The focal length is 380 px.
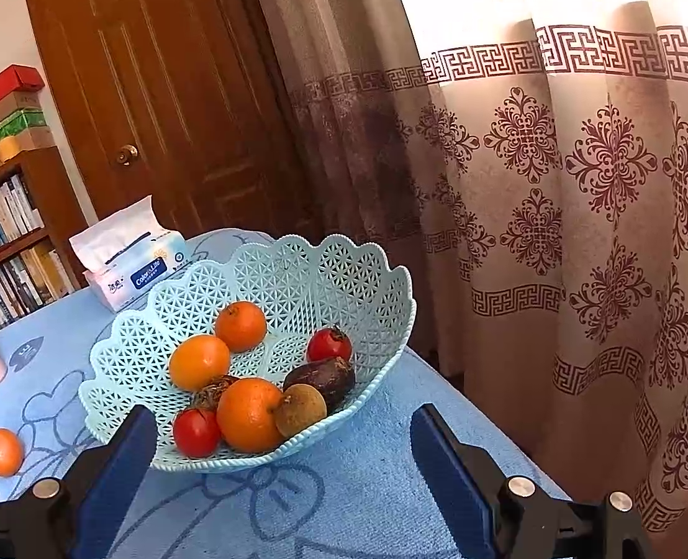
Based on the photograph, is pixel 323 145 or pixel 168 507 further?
pixel 323 145

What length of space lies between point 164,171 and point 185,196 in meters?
0.119

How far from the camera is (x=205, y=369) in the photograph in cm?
23.1

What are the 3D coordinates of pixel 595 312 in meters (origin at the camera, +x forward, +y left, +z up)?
(0.390, -0.308, -0.032)

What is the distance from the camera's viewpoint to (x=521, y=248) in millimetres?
594

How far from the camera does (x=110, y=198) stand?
3.797 feet

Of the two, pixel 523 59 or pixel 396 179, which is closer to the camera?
pixel 523 59

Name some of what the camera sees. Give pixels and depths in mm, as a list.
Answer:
- lattice fruit basket [347, 276]: 284 mm

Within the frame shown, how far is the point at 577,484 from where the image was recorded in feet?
1.729

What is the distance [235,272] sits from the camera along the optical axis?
0.315 meters

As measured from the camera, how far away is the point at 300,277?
1.007ft

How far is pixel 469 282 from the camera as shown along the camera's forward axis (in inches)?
26.74

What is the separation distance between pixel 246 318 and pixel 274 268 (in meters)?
0.062

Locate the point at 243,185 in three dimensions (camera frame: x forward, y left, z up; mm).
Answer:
(1272, 341, 332)

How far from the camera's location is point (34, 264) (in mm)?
984

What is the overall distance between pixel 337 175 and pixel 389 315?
29.74 inches

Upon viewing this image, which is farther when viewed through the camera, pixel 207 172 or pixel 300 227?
pixel 300 227

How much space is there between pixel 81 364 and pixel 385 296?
295mm
